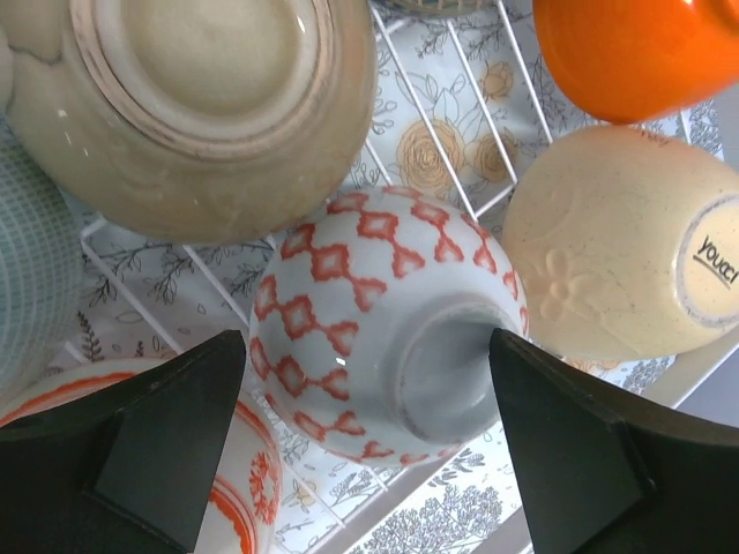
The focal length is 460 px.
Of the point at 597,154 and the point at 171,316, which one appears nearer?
the point at 597,154

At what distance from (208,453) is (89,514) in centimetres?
5.0

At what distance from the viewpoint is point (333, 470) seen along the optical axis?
0.259 meters

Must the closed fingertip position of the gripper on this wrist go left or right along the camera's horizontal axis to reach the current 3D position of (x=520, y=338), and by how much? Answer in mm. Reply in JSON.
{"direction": "right", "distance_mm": 45}

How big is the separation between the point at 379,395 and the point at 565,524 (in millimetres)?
57

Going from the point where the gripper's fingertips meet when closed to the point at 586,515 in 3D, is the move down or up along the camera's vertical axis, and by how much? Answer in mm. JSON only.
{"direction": "down", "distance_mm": 24}

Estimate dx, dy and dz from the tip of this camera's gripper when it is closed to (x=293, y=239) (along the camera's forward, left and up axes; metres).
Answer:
(0.005, 0.024, 0.034)

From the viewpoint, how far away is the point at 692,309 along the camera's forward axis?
165 millimetres

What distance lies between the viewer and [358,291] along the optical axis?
0.440 ft

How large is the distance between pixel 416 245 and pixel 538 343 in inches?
3.87

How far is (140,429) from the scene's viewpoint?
84 millimetres

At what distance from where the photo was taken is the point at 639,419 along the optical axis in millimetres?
76

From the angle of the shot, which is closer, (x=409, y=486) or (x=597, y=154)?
(x=597, y=154)

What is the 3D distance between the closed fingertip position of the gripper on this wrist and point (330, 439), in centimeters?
3.3

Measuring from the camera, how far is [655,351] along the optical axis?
0.179 meters

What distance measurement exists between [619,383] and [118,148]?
1.166ft

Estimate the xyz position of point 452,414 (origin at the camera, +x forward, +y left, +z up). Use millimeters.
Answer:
(142, -26, -42)

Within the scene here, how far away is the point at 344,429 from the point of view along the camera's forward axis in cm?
13.9

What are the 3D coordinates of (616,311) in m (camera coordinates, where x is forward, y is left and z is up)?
(0.171, -0.093, -0.011)

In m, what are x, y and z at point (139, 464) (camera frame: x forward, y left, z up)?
(0.084, 0.043, -0.034)

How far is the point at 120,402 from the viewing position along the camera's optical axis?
86 millimetres

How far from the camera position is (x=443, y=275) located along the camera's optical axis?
0.138 meters

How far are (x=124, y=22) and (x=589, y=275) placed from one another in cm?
16.4

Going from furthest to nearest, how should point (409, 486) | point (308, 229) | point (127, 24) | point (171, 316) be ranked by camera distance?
1. point (409, 486)
2. point (171, 316)
3. point (308, 229)
4. point (127, 24)

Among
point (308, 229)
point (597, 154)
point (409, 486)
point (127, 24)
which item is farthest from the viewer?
point (409, 486)

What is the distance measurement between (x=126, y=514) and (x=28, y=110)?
91 mm

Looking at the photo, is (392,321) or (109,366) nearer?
(392,321)
